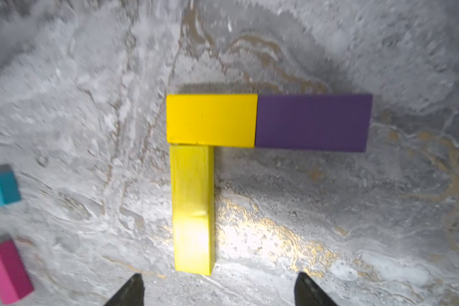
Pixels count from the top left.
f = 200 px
Operator: Along the line the hand is pointing, how far ahead of the fingertips does the short yellow block @ [210, 119] lie?
Robot: 0.067 metres
Operator: camera to the long yellow block @ [192, 211] distance pls
Robot: 0.143 metres
Operator: Up or down from the gripper's aim in the wrist cam: how far to the purple block @ [312, 122]?
Robot: 0.061 metres up
Operator: Move the end effector until it points at the short yellow block @ [210, 119] — how far in each direction, sideways and vertical?
Robot: 0.008 metres left, then 0.059 metres up
Operator: How far must the jaws travel forward to reach the level of the purple block @ [312, 122]?
Robot: 0.052 metres
